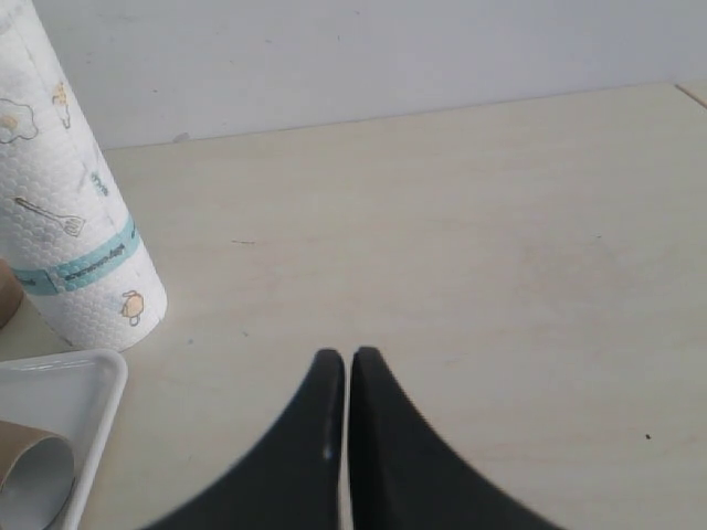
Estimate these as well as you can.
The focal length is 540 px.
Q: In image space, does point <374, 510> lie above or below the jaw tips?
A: Below
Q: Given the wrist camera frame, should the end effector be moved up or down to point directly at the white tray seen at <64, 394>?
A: Down
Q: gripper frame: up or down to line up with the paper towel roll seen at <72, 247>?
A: Down
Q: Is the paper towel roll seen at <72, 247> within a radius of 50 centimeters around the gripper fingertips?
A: Yes
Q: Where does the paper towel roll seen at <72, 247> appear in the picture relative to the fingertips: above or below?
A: Above
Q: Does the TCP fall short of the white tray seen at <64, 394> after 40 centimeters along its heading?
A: No
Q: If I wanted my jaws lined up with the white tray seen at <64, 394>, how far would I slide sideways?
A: 19.0 centimeters to the left
